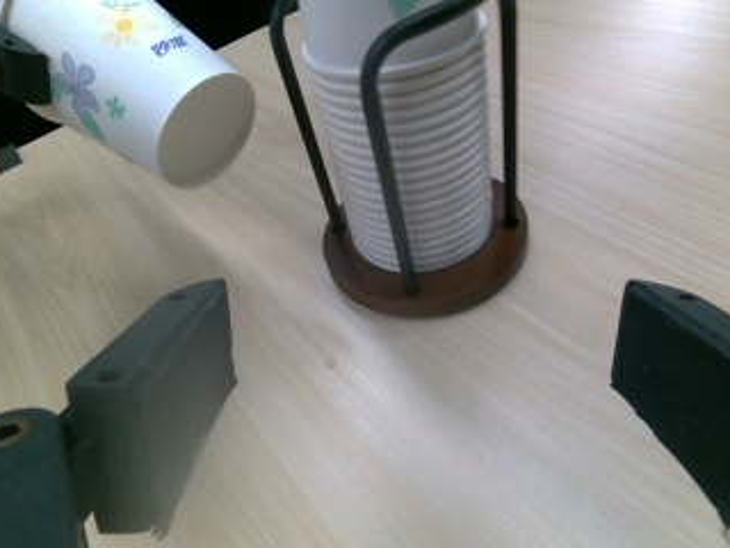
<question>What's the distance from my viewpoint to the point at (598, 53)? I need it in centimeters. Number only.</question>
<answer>36.4</answer>
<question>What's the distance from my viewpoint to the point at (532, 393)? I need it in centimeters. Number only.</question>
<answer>19.6</answer>
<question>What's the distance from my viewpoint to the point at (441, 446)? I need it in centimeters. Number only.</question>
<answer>19.0</answer>
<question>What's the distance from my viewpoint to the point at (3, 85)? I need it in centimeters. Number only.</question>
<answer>19.1</answer>
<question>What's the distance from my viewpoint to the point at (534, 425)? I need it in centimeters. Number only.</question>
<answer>18.7</answer>
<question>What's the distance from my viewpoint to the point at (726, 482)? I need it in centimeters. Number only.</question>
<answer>6.9</answer>
